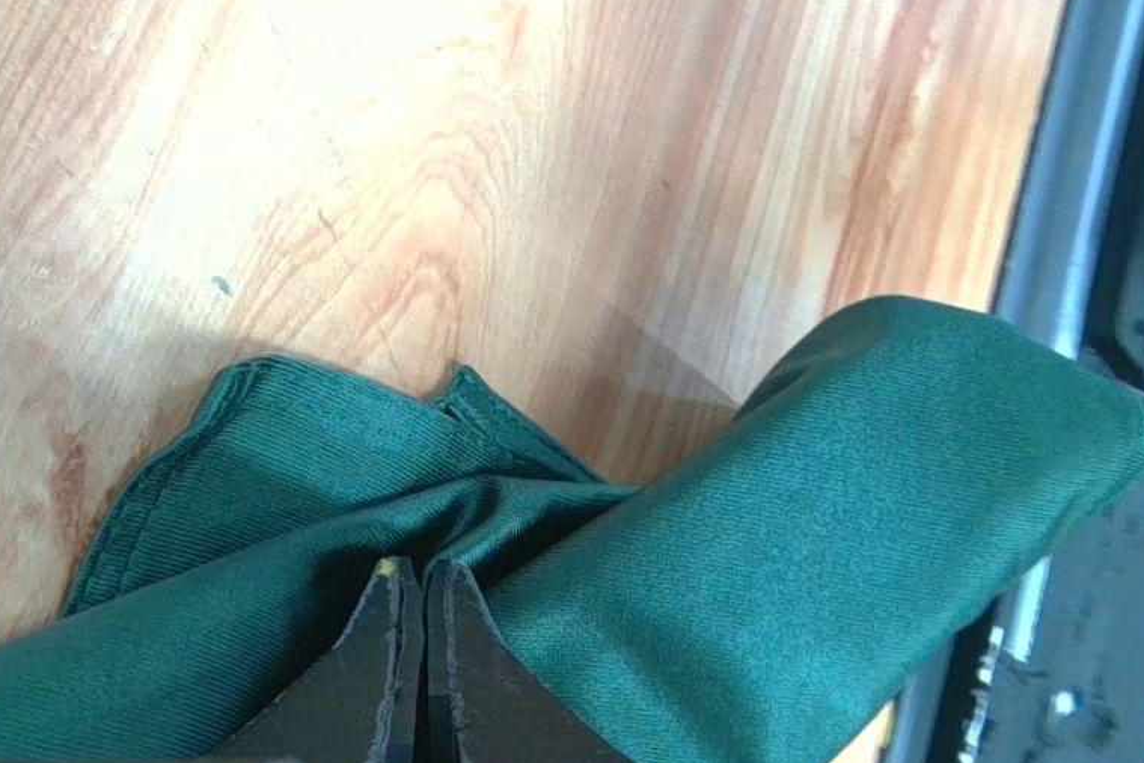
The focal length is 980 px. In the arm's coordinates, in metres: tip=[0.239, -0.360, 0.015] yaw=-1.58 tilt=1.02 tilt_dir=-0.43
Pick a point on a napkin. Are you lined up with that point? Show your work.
Napkin: at (811, 502)
Spot straight below the gripper: (394, 585)
Offset right in the image ~ 0.052 m
Offset up in the image ~ 0.014 m
Image right, in the arm's axes = (cos(yaw), sin(yaw)) = (cos(-1.58), sin(-1.58)) = (-0.009, -1.000)
Image up, in the arm's axes = (-sin(yaw), cos(yaw)) = (1.000, -0.009)
Move = offset right * image right + offset up * image up = 0.052 * (-0.009, -1.000) + 0.014 * (1.000, -0.009) = (0.014, -0.052) m
New position = tip + move = (0.239, -0.360) + (0.014, -0.052) = (0.253, -0.412) m
Distance to move = sqrt(0.014**2 + (-0.052)**2) = 0.054 m
Lined up (within 0.02 m)? 0.054 >= 0.02, so no
